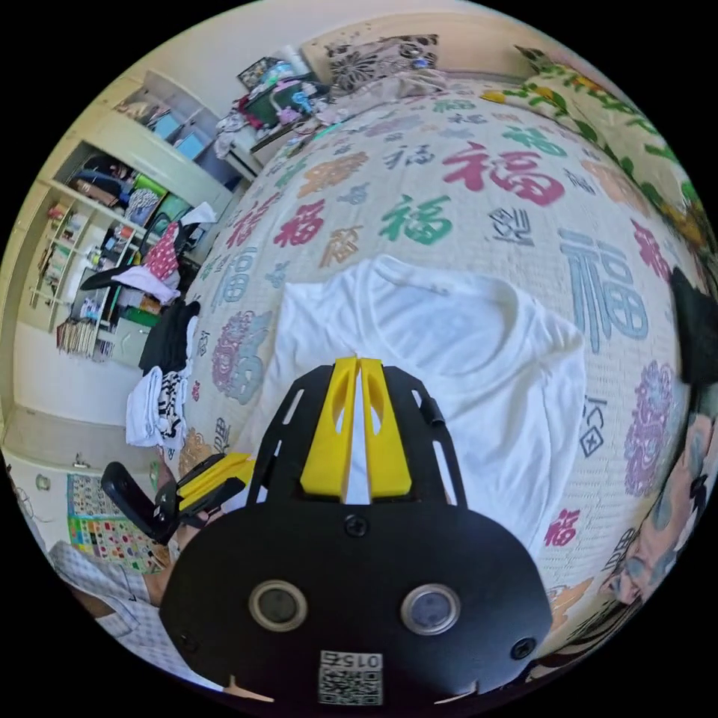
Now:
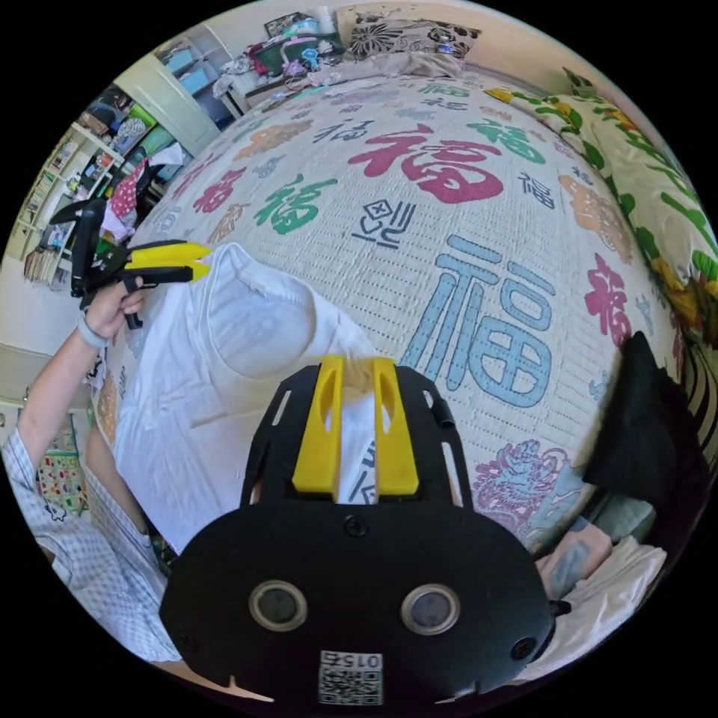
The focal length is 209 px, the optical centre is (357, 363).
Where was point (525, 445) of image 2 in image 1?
[651, 366]
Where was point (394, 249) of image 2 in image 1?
[532, 245]
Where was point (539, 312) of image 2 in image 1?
[625, 272]
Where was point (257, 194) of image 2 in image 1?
[364, 217]
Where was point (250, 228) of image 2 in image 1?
[384, 244]
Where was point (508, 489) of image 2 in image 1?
[653, 403]
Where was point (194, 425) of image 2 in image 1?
hidden
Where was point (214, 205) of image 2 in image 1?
[305, 236]
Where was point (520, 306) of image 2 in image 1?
[615, 270]
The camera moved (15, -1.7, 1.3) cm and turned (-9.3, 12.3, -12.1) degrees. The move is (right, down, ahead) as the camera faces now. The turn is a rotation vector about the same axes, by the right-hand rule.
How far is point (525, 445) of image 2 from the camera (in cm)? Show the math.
In image 1: (651, 366)
Lens distortion: too large to triangulate
Depth ≈ 13.3 cm
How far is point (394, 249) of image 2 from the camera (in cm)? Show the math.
In image 1: (532, 245)
Lens distortion: too large to triangulate
Depth ≈ 16.9 cm
